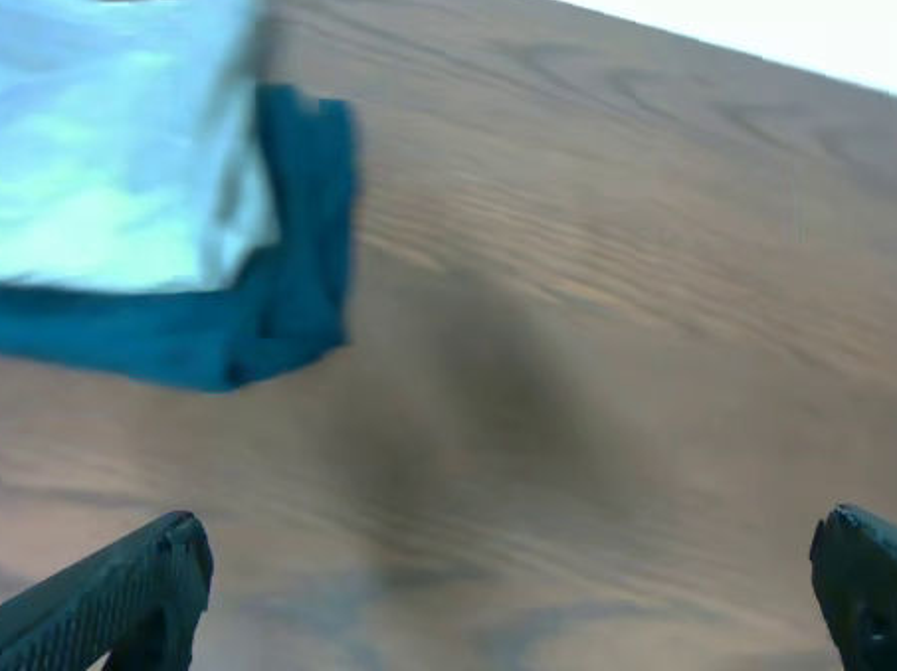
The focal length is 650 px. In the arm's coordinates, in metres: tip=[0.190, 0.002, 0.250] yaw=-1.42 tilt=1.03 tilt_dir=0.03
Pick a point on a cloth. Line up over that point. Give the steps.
Cloth: pixel (48, 189)
Spot straight below the gripper: (405, 664)
Offset right in the image ≈ -0.200 m
Offset up in the image ≈ 0.198 m
Image right, in the arm's axes = (cos(yaw), sin(yaw)) = (cos(-1.42), sin(-1.42)) = (0.150, -0.989)
Image up, in the arm's axes = (-sin(yaw), cos(yaw)) = (0.989, 0.150)
Move = offset right × image right + offset up × image up = -0.200 × (0.150, -0.989) + 0.198 × (0.989, 0.150) = (0.166, 0.228) m
New position = tip + move = (0.190, 0.002) + (0.166, 0.228) = (0.356, 0.230) m
Distance to move = √(0.166² + 0.228²) = 0.282 m
Lined up before the move (within 0.02 m)? 0.282 ≥ 0.02, so no
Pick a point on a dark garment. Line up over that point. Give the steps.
Dark garment: pixel (199, 341)
Spot straight below the gripper: (405, 664)
Offset right in the image ≈ -0.122 m
Offset up in the image ≈ 0.142 m
Image right, in the arm's axes = (cos(yaw), sin(yaw)) = (cos(-1.42), sin(-1.42)) = (0.150, -0.989)
Image up, in the arm's axes = (-sin(yaw), cos(yaw)) = (0.989, 0.150)
Move = offset right × image right + offset up × image up = -0.122 × (0.150, -0.989) + 0.142 × (0.989, 0.150) = (0.122, 0.142) m
New position = tip + move = (0.190, 0.002) + (0.122, 0.142) = (0.312, 0.144) m
Distance to move = √(0.122² + 0.142²) = 0.187 m
Lined up before the move (within 0.02 m)? 0.187 ≥ 0.02, so no
